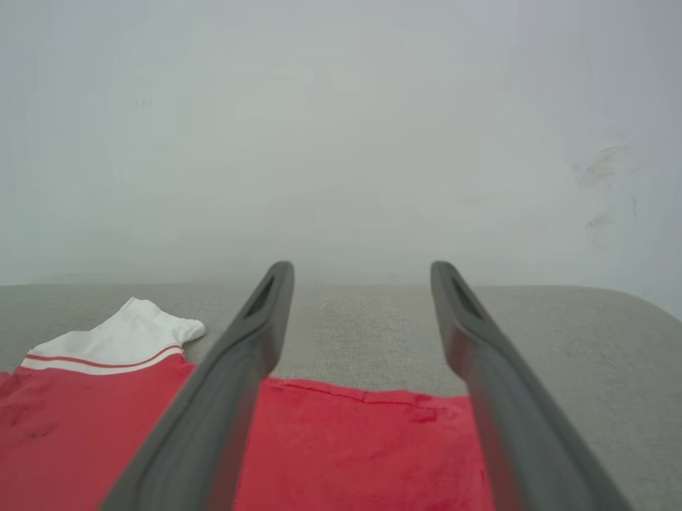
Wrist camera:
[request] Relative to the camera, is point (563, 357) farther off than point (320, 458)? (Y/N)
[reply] Y
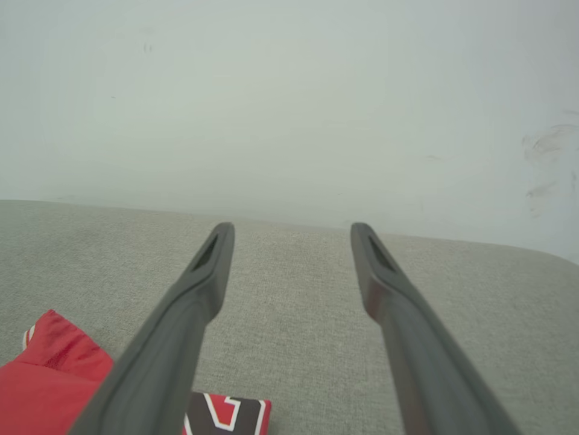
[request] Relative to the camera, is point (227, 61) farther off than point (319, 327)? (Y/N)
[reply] Y
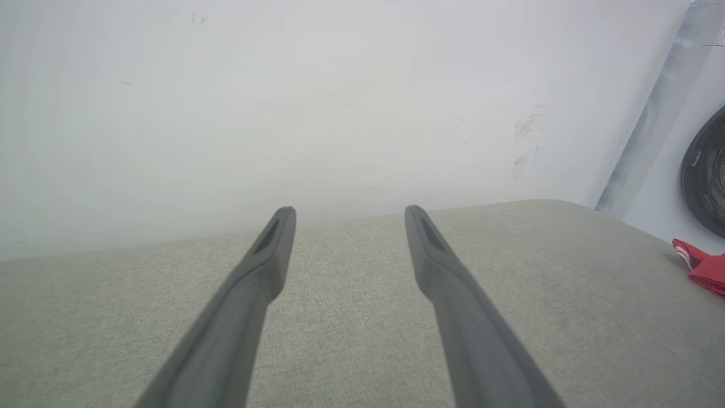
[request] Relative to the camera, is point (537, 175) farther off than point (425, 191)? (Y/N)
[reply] Y
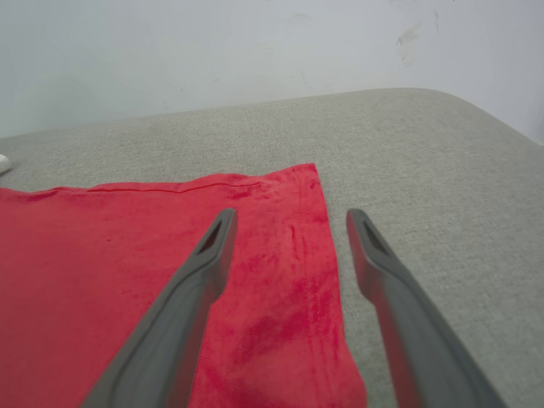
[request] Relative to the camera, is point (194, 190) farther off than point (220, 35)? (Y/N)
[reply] N
